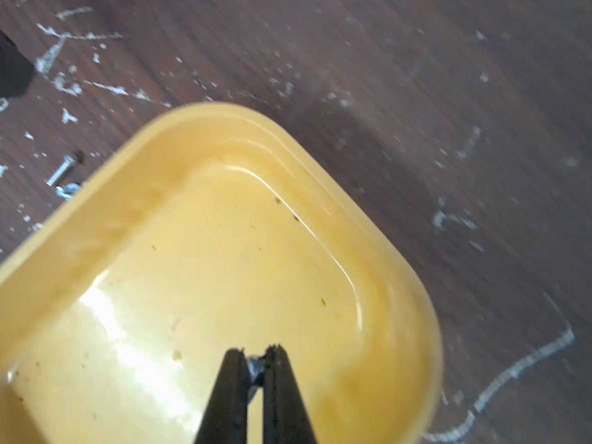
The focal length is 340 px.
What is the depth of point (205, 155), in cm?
20.5
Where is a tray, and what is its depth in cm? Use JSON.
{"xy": [209, 247], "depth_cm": 21.0}
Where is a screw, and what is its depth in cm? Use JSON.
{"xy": [69, 163], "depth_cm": 22.2}
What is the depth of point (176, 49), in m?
0.228
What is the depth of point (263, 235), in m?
0.208
